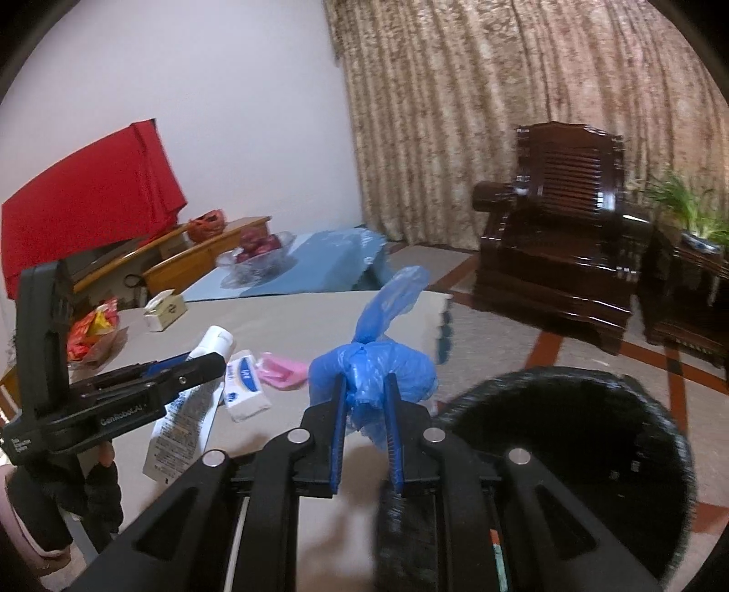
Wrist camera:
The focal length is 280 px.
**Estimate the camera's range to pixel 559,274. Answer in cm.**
97

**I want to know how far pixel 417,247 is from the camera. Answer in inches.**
92

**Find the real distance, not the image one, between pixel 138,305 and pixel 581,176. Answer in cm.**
274

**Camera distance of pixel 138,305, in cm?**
131

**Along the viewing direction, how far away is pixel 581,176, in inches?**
43

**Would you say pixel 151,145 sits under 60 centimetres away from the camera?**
No

